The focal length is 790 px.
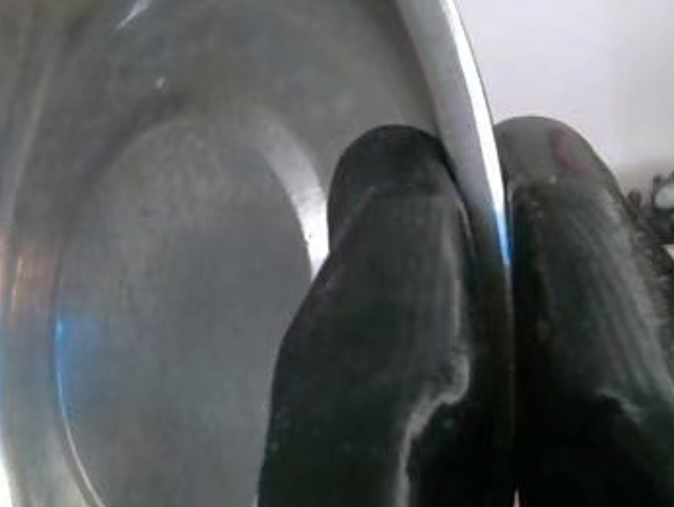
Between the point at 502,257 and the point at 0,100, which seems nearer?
the point at 502,257

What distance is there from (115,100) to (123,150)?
12 millimetres

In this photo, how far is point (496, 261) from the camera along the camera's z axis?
0.07 meters

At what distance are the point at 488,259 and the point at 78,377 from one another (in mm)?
141

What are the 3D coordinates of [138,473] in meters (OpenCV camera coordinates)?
(-0.041, 0.045, 0.171)

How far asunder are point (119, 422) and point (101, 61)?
0.08 m

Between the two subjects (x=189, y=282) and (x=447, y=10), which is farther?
(x=189, y=282)

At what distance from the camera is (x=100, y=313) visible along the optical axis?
183 mm

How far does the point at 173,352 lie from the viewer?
0.16 m

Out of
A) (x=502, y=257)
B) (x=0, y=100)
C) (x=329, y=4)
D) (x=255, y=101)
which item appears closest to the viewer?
(x=502, y=257)

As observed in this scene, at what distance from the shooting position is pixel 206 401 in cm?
15.4

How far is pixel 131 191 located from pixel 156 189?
0.01 meters

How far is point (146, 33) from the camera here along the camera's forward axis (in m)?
0.17

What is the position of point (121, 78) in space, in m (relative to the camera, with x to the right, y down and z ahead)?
(-0.048, -0.039, 0.174)

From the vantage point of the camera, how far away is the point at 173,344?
162 millimetres

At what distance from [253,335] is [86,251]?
6.3 centimetres

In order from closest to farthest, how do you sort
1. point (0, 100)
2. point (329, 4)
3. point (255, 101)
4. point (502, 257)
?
point (502, 257)
point (329, 4)
point (255, 101)
point (0, 100)

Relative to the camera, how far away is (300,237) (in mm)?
136

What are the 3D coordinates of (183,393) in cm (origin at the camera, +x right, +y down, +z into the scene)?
(-3.0, 2.7, 15.9)

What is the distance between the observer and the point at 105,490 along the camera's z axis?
18.0 centimetres

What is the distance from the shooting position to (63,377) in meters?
0.19
